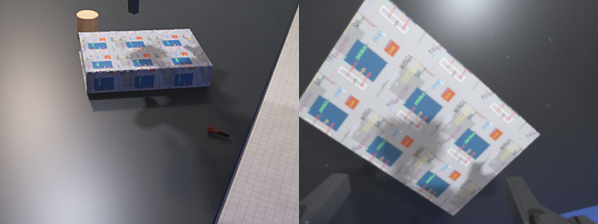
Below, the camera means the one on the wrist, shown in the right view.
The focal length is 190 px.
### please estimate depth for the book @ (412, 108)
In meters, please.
0.16 m

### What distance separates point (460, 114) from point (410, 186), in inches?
3 in

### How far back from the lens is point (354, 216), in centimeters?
24 cm

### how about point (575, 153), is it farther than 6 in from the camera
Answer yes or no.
Yes

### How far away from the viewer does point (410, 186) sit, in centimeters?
19 cm

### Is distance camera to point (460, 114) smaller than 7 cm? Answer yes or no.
No

